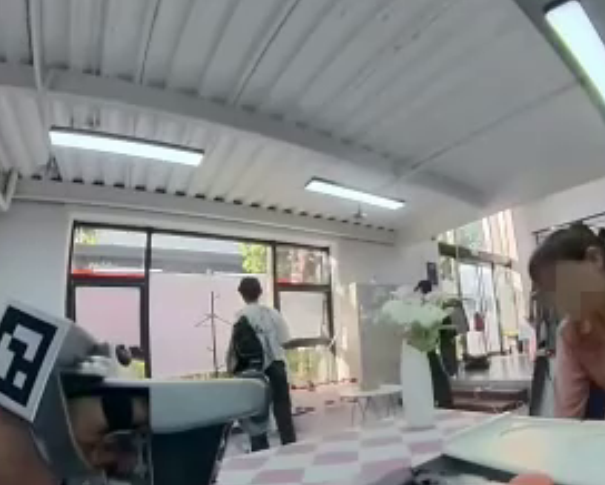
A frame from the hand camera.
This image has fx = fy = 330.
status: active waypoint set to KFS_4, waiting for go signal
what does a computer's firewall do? filters network traffic
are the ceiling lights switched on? yes, they're on
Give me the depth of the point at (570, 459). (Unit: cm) Looking through the camera, the point at (570, 459) is about 20 cm away.
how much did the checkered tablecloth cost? i can't tell its price from a photo.
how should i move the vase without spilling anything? keep it upright and move slowly
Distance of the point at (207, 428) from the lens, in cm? The depth of the point at (207, 428) is 21 cm.
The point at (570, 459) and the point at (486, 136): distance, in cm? The direct distance between the point at (570, 459) and the point at (486, 136) works out to 341 cm.
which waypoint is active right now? KFS_4
